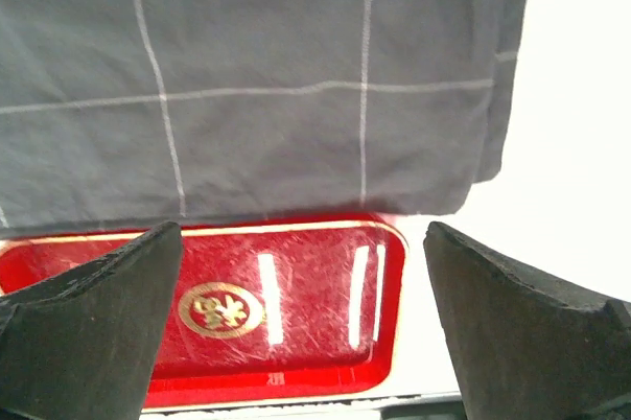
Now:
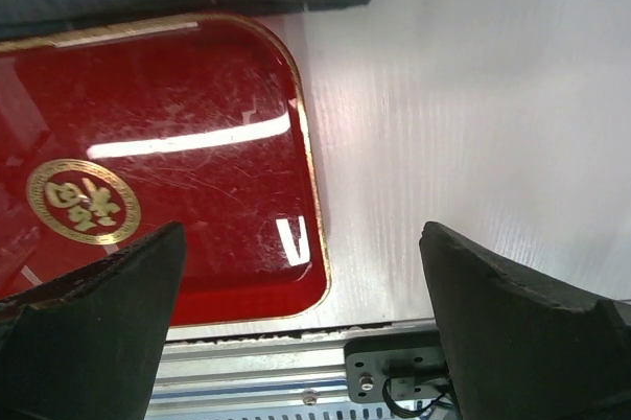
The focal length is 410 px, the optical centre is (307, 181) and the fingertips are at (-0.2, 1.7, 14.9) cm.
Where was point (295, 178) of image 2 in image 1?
[381, 302]
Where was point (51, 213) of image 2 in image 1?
[191, 316]
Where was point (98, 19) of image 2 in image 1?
[286, 214]
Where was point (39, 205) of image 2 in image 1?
[185, 311]
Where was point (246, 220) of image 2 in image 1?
[336, 326]
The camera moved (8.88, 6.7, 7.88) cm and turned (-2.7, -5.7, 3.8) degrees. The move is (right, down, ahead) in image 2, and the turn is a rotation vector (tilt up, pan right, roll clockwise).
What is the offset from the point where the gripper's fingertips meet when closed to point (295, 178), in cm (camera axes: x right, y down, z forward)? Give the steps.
In image 1: (381, 302)
Lens distortion: small
Without the rotation = (381, 302) rotated by (2.7, 5.7, -3.8) degrees = (430, 277)
Disparity in x = 430 - 295 = 135 px
Pixels from centre = 430 - 307 = 123 px
Depth = (focal length · move right - pixels from centre · move ahead) / disparity = (410 · 8.88 - 123 · 7.88) / 135 = (3640.8 - 969.24) / 135 = 2671.56 / 135 = 19.8 cm
Right of the camera = (x - centre x) · depth / focal length = (295 - 307) · 19.8 / 410 = -0.6 cm
Down from the camera = (y - centre y) · depth / focal length = (178 - 181) · 19.8 / 410 = -0.1 cm
Offset = (right, down, depth) - fingertips = (-0.6, -0.1, 19.8) - (-0.2, 1.7, 14.9) = (-0.4, -1.8, 4.9) cm
Between the fingers? no
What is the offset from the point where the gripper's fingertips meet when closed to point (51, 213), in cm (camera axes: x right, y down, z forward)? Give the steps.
In image 1: (191, 316)
Lens distortion: small
Without the rotation = (191, 316) rotated by (2.7, 5.7, -3.8) degrees = (243, 298)
Disparity in x = 243 - 51 = 192 px
Pixels from centre = 243 - 307 = -64 px
Depth = (focal length · move right - pixels from centre · move ahead) / disparity = (410 · 8.88 - (-64) · 7.88) / 192 = (3640.8 - (-504.32)) / 192 = 4145.12 / 192 = 21.6 cm
Right of the camera ≈ -13.7 cm
Down from the camera ≈ 1.7 cm
Offset = (right, down, depth) - fingertips = (-13.7, 1.7, 21.6) - (-0.2, 1.7, 14.9) = (-13.5, 0.0, 6.7) cm
Between the fingers? no
